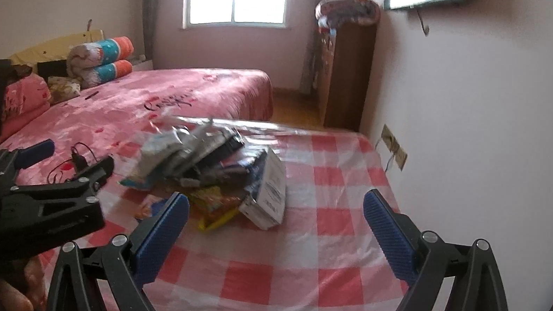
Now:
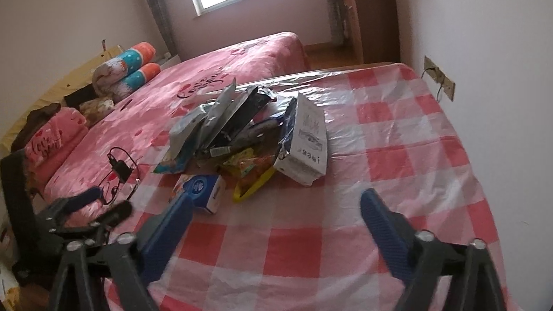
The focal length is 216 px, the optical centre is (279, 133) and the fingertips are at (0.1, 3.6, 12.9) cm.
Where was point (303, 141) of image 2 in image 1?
[267, 193]
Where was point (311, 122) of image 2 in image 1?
[275, 176]
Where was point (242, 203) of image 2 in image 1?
[205, 234]
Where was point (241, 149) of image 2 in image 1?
[208, 185]
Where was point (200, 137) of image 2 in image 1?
[173, 164]
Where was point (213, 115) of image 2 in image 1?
[188, 148]
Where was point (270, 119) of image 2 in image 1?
[239, 166]
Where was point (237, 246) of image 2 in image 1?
[197, 271]
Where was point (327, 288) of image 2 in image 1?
out of view
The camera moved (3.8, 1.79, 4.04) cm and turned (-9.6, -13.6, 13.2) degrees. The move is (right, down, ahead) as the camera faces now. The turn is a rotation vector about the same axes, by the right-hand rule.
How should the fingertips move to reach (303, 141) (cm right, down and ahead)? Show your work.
Same point in image 1: (267, 193)
Lens distortion: small
With the camera's turn undone = (267, 193) rotated by (9.6, 13.6, -13.2) degrees = (328, 152)
Shift in x = 328 - 303 = 25 px
Pixels from centre = 328 - 279 = 49 px
Depth = (focal length × move right - pixels from centre × move ahead) / shift = (216 × 3.8 - 49 × 4.04) / 25 = (820.8 - 197.96) / 25 = 622.84 / 25 = 24.9 cm
Right of the camera = (x - centre x) × depth / focal length = (303 - 279) × 24.9 / 216 = 2.8 cm
Down from the camera = (y - centre y) × depth / focal length = (141 - 133) × 24.9 / 216 = 0.9 cm
Offset = (right, down, depth) - fingertips = (2.8, 0.9, 24.9) - (0.1, 3.6, 12.9) = (2.7, -2.7, 12.0) cm
Would the fingertips close on that exact spot? no
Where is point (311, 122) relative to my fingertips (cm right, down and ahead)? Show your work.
Same point in image 1: (275, 176)
Lens distortion: small
With the camera's turn undone = (275, 176) rotated by (9.6, 13.6, -13.2) degrees = (332, 134)
Shift in x = 332 - 311 = 21 px
Pixels from centre = 332 - 279 = 53 px
Depth = (focal length × move right - pixels from centre × move ahead) / shift = (216 × 3.8 - 53 × 4.04) / 21 = (820.8 - 214.12) / 21 = 606.68 / 21 = 28.9 cm
Right of the camera = (x - centre x) × depth / focal length = (311 - 279) × 28.9 / 216 = 4.3 cm
Down from the camera = (y - centre y) × depth / focal length = (122 - 133) × 28.9 / 216 = -1.5 cm
Offset = (right, down, depth) - fingertips = (4.3, -1.5, 28.9) - (0.1, 3.6, 12.9) = (4.2, -5.1, 16.0) cm
Would the fingertips close on that exact spot? no
